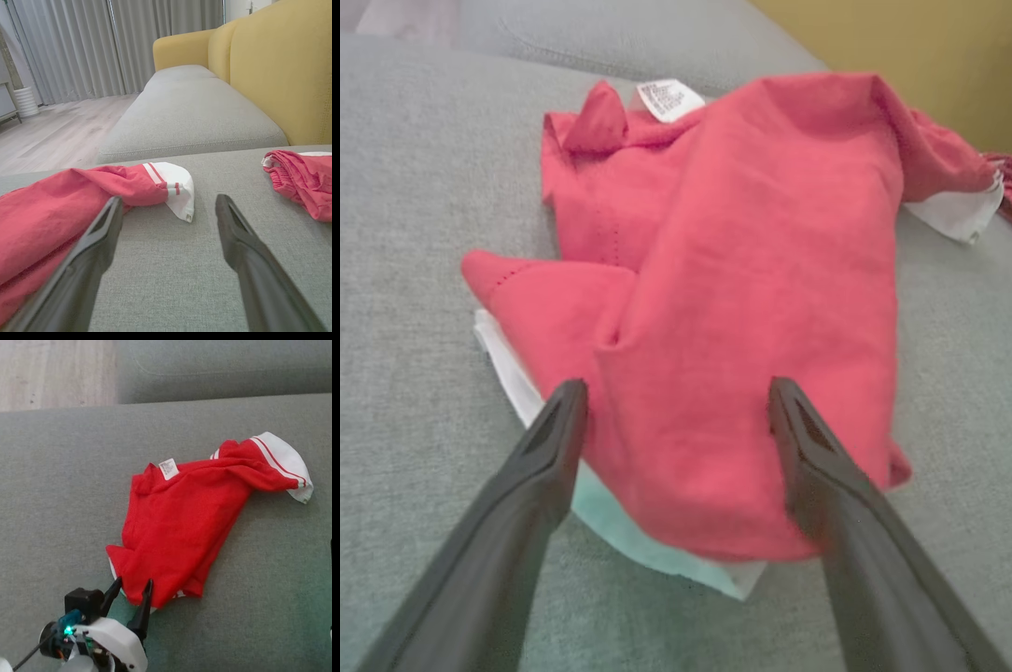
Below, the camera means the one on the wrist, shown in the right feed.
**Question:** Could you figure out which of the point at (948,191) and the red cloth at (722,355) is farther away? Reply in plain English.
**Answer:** It's the point at (948,191).

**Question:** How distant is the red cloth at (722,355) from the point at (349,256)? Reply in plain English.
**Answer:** About 13.1 centimeters, straight-line.

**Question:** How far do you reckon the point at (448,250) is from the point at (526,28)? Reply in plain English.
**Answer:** That's roughly 45.3 centimeters.

